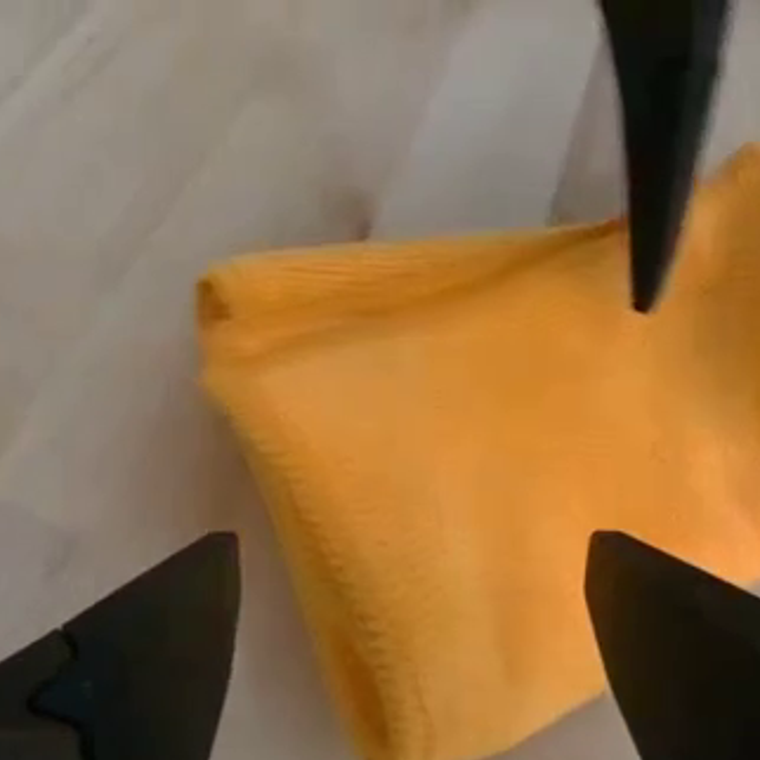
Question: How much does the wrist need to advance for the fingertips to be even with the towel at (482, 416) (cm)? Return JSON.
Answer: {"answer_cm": 5.2}

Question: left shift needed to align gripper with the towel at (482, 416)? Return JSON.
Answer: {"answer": false}

